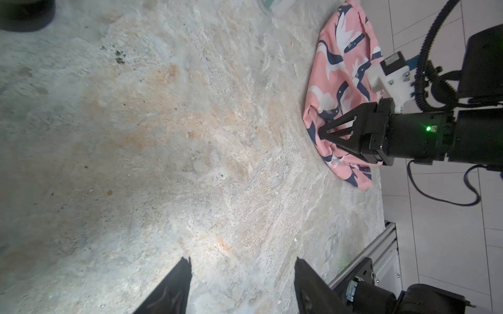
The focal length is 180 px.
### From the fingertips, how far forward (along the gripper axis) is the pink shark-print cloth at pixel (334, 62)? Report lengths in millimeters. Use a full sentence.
The forward offset of the pink shark-print cloth at pixel (334, 62) from the gripper's fingertips along the tool axis is 343 millimeters.

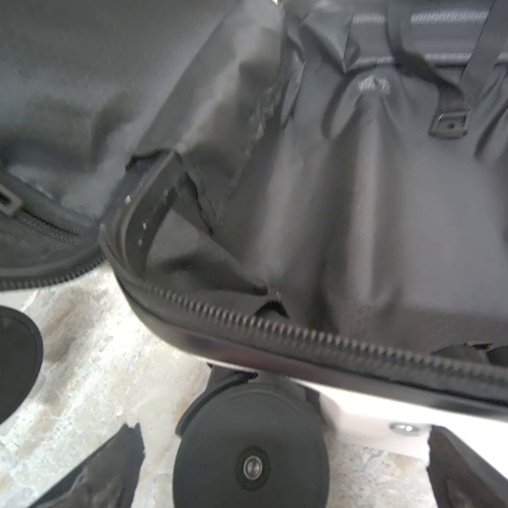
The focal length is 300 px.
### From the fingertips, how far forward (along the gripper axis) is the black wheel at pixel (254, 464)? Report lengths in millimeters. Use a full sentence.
The forward offset of the black wheel at pixel (254, 464) from the gripper's fingertips along the tool axis is 6 millimeters.

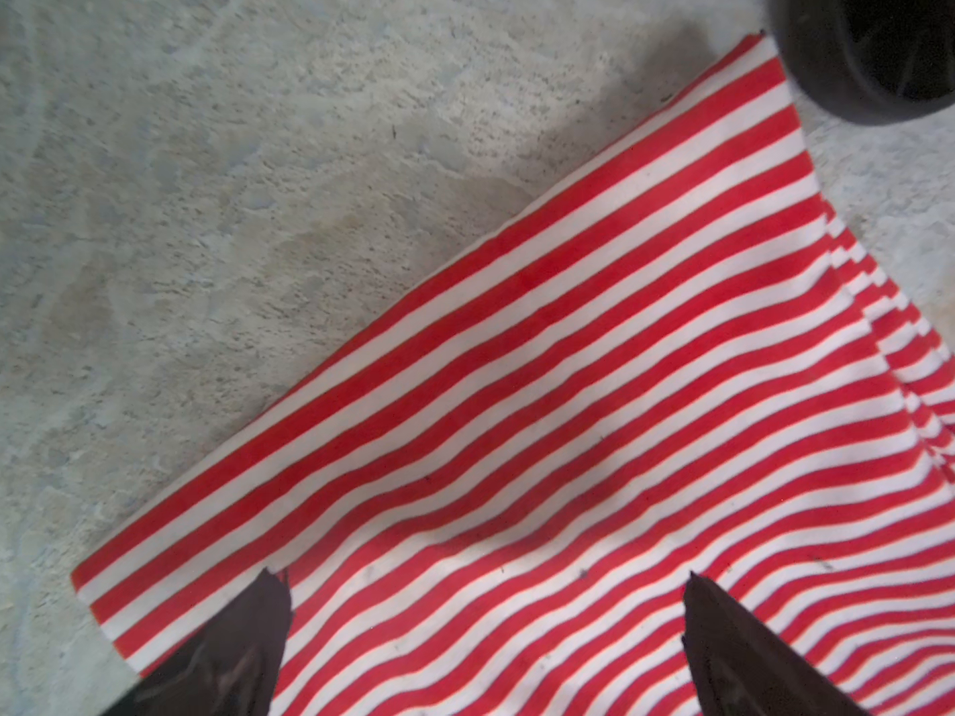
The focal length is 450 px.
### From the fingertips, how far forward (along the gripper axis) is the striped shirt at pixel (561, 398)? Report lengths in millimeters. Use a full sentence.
The forward offset of the striped shirt at pixel (561, 398) from the gripper's fingertips along the tool axis is 39 millimeters.

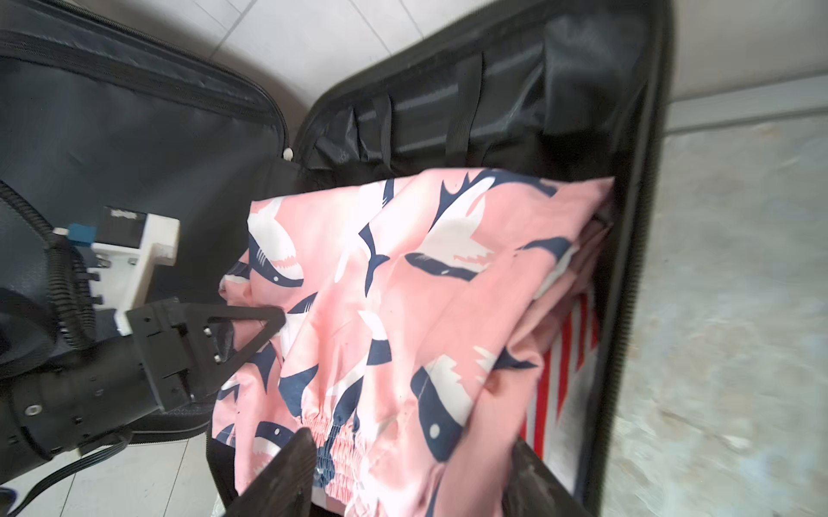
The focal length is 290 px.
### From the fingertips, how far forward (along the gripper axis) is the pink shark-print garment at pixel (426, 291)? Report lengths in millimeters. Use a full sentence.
The forward offset of the pink shark-print garment at pixel (426, 291) from the gripper's fingertips along the tool axis is 63 millimeters.

